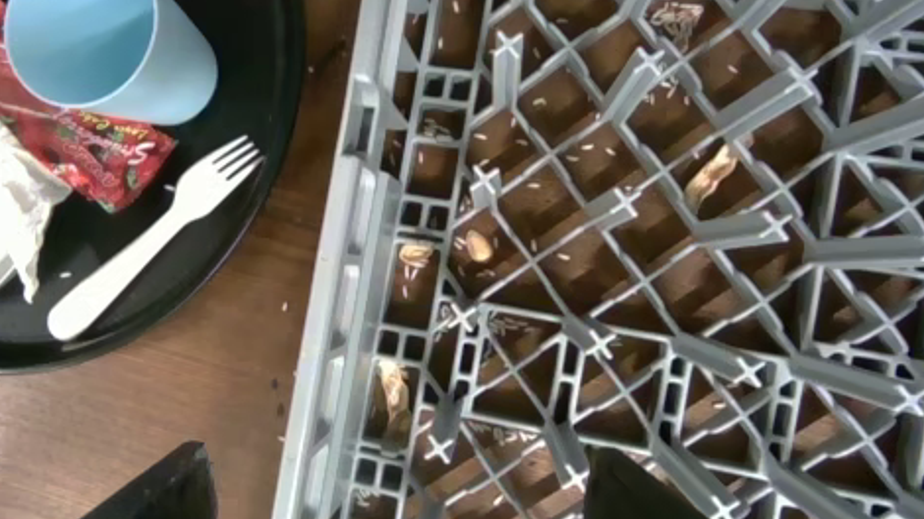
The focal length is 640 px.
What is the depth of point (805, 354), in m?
0.293
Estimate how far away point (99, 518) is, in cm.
6.9
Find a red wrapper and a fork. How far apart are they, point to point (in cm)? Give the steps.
Red wrapper: pixel (105, 154), depth ≈ 35.6 cm
Fork: pixel (219, 173), depth ≈ 35.3 cm
Gap across the image ≈ 6.6 cm
Depth gap = 35.6 - 35.3 = 0.3 cm
Total distance = √(gap across the image² + depth gap²) = √(6.6² + 0.3²) = 6.6 cm
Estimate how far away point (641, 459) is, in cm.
30.9
